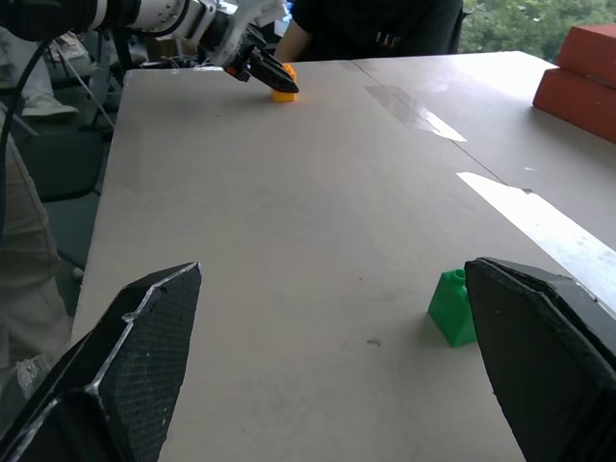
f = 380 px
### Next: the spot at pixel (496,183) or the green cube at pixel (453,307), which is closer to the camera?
the green cube at pixel (453,307)

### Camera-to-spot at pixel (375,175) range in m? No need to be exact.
approx. 0.39 m

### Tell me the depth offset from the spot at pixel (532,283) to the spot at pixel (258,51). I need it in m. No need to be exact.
approx. 0.43 m

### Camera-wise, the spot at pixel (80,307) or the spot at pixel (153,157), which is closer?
the spot at pixel (80,307)

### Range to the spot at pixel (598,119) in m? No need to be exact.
approx. 0.49 m

